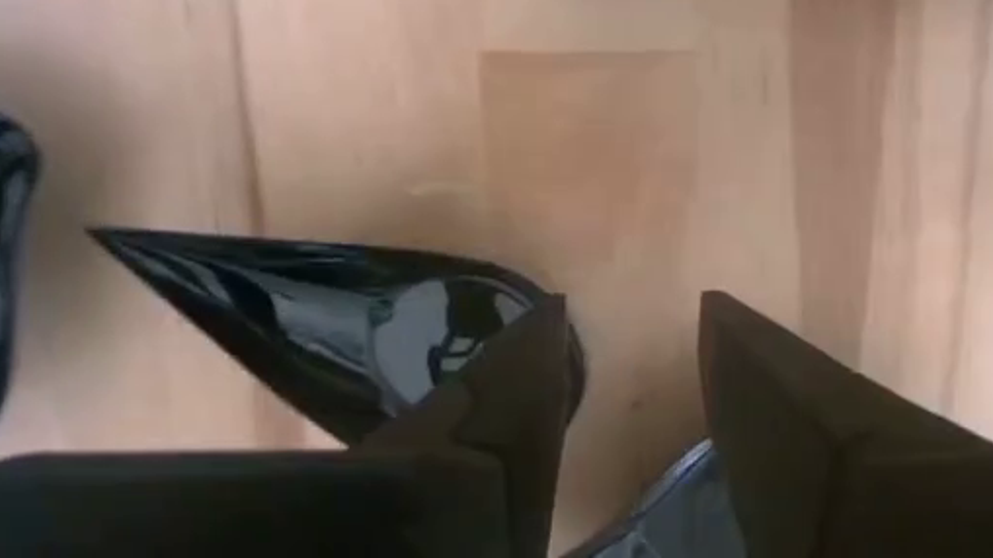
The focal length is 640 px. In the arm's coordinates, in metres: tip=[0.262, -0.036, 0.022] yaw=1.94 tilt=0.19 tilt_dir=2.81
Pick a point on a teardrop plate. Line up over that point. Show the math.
Teardrop plate: pixel (330, 324)
Spot straight below the gripper: (601, 253)
Offset right in the picture: about -0.056 m
Offset up in the picture: about -0.005 m
Picture right, in the arm's axes = (cos(yaw), sin(yaw)) = (cos(1.94), sin(1.94)) = (-0.361, 0.933)
Picture up, in the arm's axes = (-sin(yaw), cos(yaw)) = (-0.933, -0.361)
Move = offset right * picture right + offset up * picture up = -0.056 * (-0.361, 0.933) + (-0.005) * (-0.933, -0.361) = (0.025, -0.050) m
New position = tip + move = (0.262, -0.036) + (0.025, -0.050) = (0.287, -0.086) m
Distance to move = sqrt(0.025^2 + (-0.050)^2) = 0.056 m
Lined up before moving (within 0.02 m)? 0.056 >= 0.02, so no
